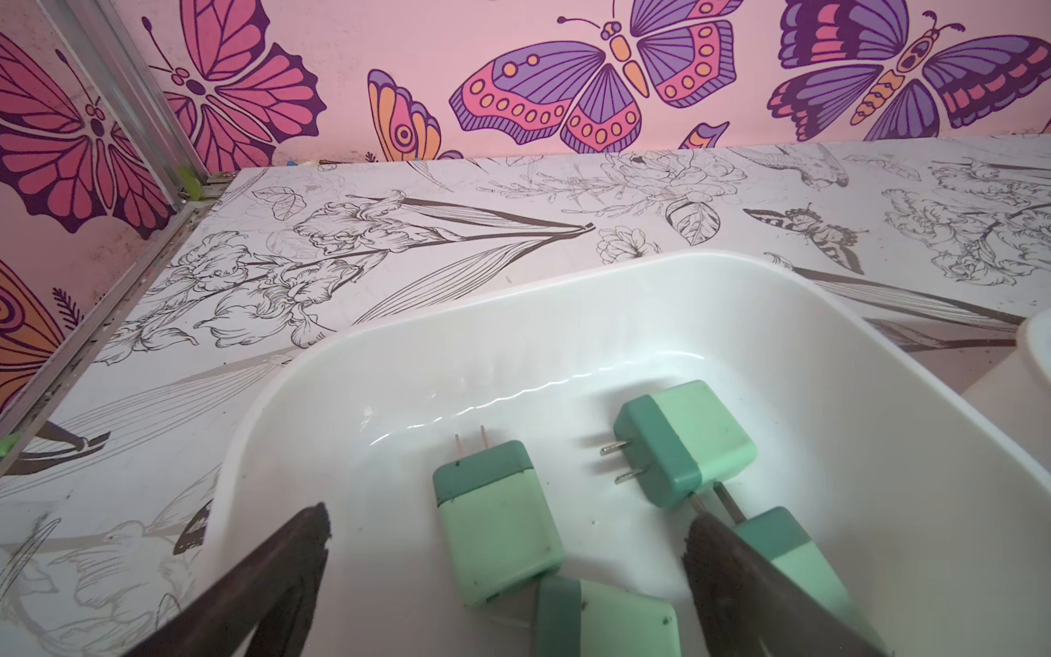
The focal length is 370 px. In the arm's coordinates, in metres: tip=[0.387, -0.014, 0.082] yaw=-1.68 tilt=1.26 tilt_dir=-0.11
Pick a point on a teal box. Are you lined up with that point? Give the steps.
Teal box: at (498, 523)
Going straight down, the gripper lands at: (509, 580)
Gap right in the picture: about -0.004 m
Gap up in the picture: about 0.017 m
Picture right, in the arm's axes = (cos(yaw), sin(yaw)) = (cos(-1.68), sin(-1.68)) = (-0.109, -0.994)
Picture up, in the arm's axes = (-sin(yaw), cos(yaw)) = (0.994, -0.109)
Move = gap right * picture right + gap up * picture up = -0.004 * (-0.109, -0.994) + 0.017 * (0.994, -0.109) = (0.017, 0.002) m
Goal = tip + move = (0.387, -0.014) + (0.017, 0.002) = (0.404, -0.012) m
Distance to move = sqrt(0.017^2 + 0.002^2) = 0.017 m
Lined up (within 0.02 m)? 0.017 < 0.02, so yes
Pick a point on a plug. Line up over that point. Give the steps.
Plug: at (593, 619)
Going straight down, the gripper lands at: (509, 580)
Gap right in the picture: about 0.027 m
Gap up in the picture: about -0.011 m
Picture right, in the arm's axes = (cos(yaw), sin(yaw)) = (cos(-1.68), sin(-1.68)) = (-0.109, -0.994)
Picture up, in the arm's axes = (-sin(yaw), cos(yaw)) = (0.994, -0.109)
Move = gap right * picture right + gap up * picture up = 0.027 * (-0.109, -0.994) + (-0.011) * (0.994, -0.109) = (-0.014, -0.026) m
Goal = tip + move = (0.387, -0.014) + (-0.014, -0.026) = (0.373, -0.040) m
Distance to move = sqrt((-0.014)^2 + (-0.026)^2) = 0.030 m
Already lined up (within 0.02 m)? 0.030 >= 0.02, so no
